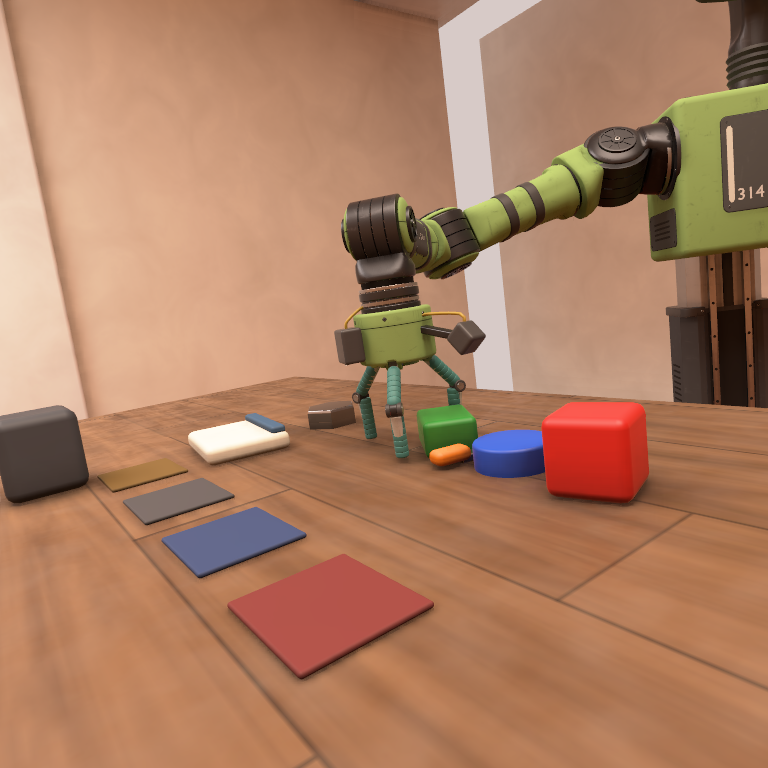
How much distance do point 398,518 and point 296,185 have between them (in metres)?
3.481

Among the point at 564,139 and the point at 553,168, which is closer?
the point at 553,168

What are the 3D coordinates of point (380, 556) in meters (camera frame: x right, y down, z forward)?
(-0.002, 0.111, 0.363)

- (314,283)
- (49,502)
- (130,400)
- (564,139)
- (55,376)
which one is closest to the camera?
(49,502)

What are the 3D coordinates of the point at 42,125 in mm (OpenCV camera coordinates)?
(-1670, -1264, 2770)

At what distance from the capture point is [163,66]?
3085mm

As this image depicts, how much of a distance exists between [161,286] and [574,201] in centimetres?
274.6

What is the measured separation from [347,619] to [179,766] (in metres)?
0.099

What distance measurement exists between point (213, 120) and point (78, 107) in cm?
69.9

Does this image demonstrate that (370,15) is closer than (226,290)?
No

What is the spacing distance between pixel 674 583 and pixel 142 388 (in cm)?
316.4

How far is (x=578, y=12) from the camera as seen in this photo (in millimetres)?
3989

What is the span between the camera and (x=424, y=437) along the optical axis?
55.9cm

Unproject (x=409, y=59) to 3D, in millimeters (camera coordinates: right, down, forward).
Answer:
(183, -2324, 4056)

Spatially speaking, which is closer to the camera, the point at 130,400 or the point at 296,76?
the point at 130,400

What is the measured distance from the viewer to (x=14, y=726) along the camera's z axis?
246 millimetres

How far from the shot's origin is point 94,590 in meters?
0.368

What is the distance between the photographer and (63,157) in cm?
282.8

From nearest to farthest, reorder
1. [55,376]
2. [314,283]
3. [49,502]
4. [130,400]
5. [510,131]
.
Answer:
[49,502] < [55,376] < [130,400] < [314,283] < [510,131]

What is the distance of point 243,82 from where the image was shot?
3350mm

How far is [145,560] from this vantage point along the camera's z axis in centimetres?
40.6

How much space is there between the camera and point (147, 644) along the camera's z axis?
0.973 feet

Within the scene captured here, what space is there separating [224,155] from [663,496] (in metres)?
3.419
